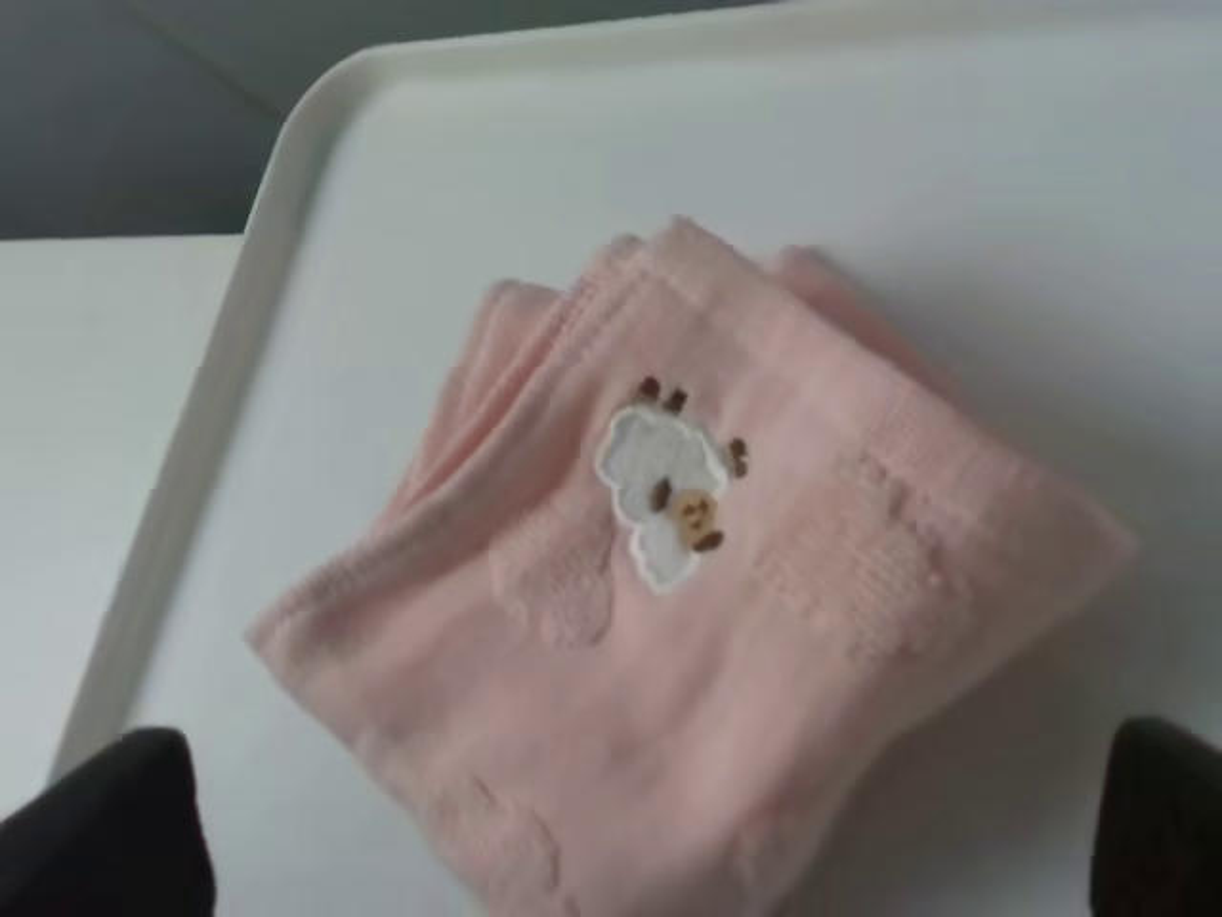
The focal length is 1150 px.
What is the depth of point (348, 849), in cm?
28.9
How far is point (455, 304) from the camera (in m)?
0.32
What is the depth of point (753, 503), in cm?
20.0
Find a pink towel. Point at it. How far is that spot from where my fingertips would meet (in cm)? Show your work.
Where the fingertips would meet: pixel (652, 762), depth: about 12.0 cm
Pink towel: pixel (697, 543), depth: about 20.5 cm
Forward = object depth - fingertip depth = 20.5 - 12.0 = 8.5 cm
Right of the fingertips: about 1.1 cm
Down from the fingertips: about -1.7 cm
Distance = sqrt(forward^2 + right^2 + down^2) = sqrt(8.5^2 + 1.1^2 + (-1.7)^2) = 8.7 cm
